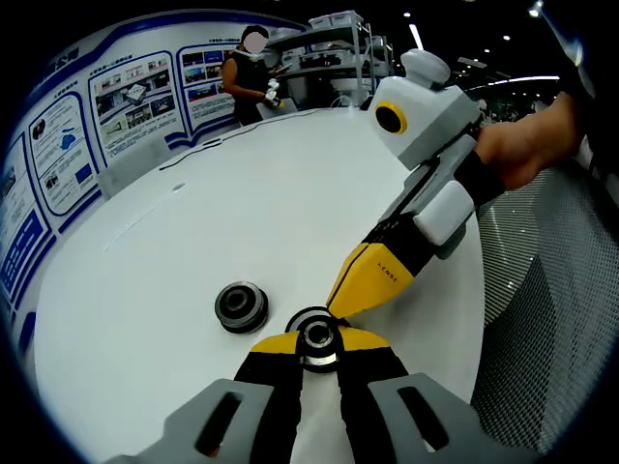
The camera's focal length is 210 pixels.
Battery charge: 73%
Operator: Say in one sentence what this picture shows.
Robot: A gripper with yellow-tipped fingers is at a round, dark part on a white table, while a second hand-held gripper reaches in from the right.
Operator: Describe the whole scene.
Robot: Two grippers with yellow tips meet over a white table, close to a pair of round, dark parts with a ring shape. Behind the table, a person in dark clothes stands near a shelving unit, and blue and white posters cover the wall to the left. Bright lights hang from a dark ceiling.
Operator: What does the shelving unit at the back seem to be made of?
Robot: It seems to be made of metal.
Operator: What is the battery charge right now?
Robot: The battery charge is 73%.
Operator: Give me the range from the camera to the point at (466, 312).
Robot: About 13.2 centimeters from the camera.
